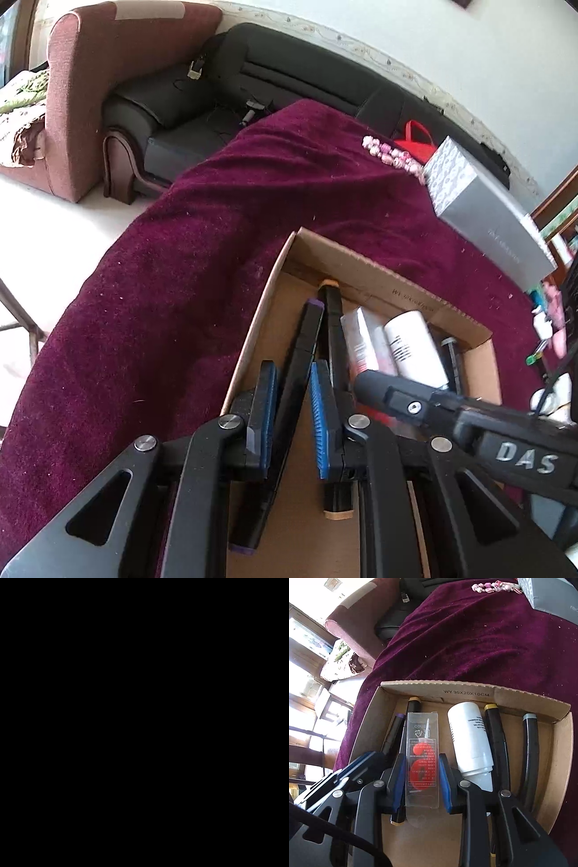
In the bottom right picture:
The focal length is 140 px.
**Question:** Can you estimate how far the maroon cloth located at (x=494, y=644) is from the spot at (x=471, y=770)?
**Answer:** 15.8 cm

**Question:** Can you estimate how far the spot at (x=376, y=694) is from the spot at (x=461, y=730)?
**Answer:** 10.5 cm

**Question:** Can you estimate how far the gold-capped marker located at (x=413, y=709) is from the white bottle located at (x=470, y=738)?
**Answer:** 7.3 cm

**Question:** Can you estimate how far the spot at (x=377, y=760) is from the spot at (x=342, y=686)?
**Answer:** 229.0 cm

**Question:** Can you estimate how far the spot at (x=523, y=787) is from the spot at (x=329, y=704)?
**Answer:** 137.0 cm

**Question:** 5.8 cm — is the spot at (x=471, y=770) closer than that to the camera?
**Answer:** no

